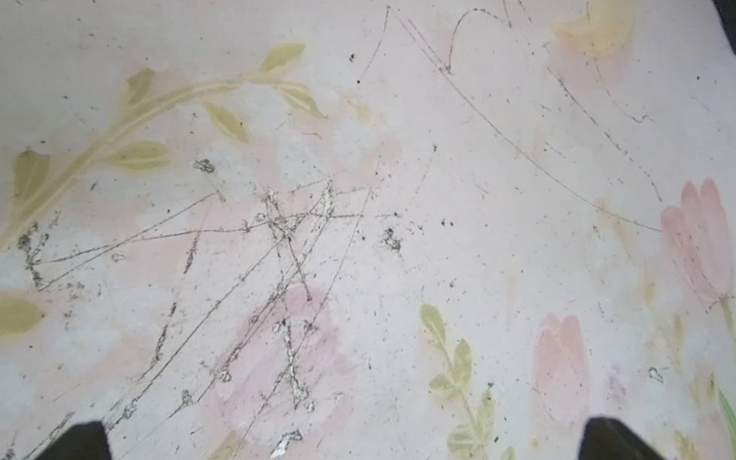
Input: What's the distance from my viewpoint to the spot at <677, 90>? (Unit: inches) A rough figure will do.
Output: Approximately 18 inches.
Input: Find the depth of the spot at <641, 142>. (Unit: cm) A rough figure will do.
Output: Approximately 43 centimeters.
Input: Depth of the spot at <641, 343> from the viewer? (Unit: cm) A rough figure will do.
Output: Approximately 40 centimeters.
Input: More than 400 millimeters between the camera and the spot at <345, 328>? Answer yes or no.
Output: No.
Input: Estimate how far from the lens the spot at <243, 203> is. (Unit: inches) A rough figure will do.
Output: Approximately 10 inches.
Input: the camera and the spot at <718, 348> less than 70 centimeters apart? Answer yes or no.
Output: Yes.
